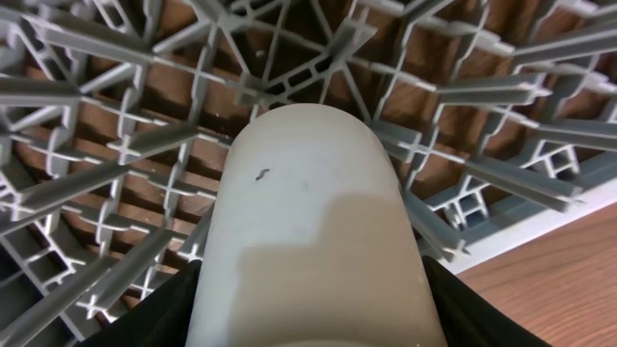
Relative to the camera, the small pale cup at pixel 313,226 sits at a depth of 7.3 cm.
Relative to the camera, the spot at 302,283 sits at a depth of 6.5 cm.
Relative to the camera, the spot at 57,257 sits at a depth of 22.7 cm.
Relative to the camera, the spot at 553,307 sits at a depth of 25.9 cm.
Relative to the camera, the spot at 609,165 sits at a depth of 21.8 cm.
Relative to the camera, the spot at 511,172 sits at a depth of 18.0 cm.
